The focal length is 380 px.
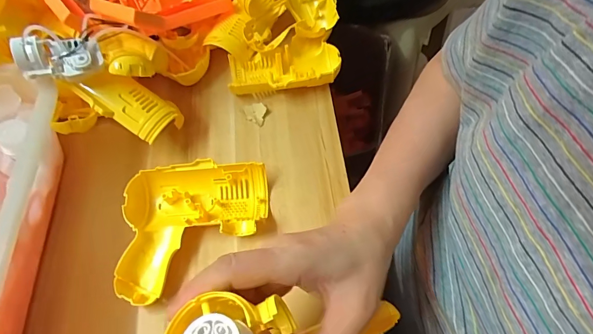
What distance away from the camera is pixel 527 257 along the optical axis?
0.209 meters

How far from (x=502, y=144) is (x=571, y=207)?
0.054 meters

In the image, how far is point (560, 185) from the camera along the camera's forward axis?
199mm

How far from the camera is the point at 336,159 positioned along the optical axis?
1.295 feet

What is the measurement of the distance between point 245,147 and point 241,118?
1.60 inches

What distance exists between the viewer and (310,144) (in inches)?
15.96

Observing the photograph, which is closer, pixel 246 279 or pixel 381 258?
pixel 246 279

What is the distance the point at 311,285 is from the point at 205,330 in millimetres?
67

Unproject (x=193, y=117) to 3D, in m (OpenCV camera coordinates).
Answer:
(-0.118, -0.058, 0.435)

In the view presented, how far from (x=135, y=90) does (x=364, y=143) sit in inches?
27.13

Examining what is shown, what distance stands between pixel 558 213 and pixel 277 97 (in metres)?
0.308

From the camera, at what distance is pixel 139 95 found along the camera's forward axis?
0.375 m

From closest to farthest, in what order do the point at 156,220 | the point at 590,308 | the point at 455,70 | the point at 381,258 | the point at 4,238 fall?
the point at 590,308 < the point at 381,258 < the point at 4,238 < the point at 455,70 < the point at 156,220

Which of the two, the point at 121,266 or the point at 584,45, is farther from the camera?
the point at 121,266

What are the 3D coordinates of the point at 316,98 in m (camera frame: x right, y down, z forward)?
(0.023, -0.080, 0.440)

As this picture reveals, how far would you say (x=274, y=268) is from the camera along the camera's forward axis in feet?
0.716

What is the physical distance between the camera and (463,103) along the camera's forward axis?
0.963 ft

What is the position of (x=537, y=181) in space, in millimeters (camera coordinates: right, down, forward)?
(134, 8, 210)

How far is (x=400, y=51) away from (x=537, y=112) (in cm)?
84.0

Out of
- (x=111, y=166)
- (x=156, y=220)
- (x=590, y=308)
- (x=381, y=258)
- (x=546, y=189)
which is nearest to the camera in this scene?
(x=590, y=308)

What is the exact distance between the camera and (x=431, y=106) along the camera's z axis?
34.3 cm

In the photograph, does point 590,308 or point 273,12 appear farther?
point 273,12

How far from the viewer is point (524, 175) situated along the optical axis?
21.8 centimetres
